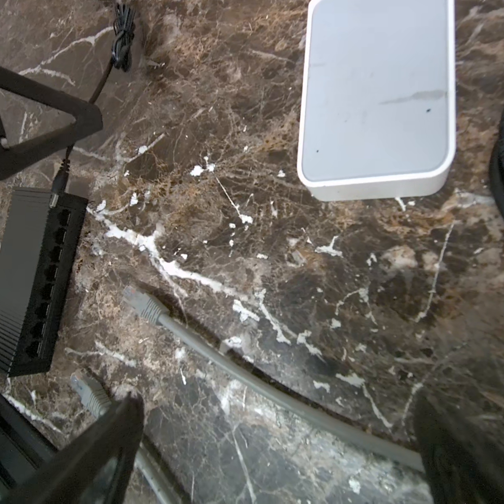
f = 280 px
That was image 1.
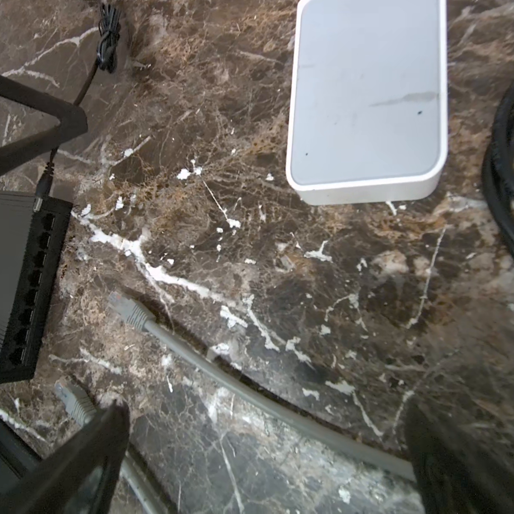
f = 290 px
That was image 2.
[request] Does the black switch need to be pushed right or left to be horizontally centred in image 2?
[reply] right
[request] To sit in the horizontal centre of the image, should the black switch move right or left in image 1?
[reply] right
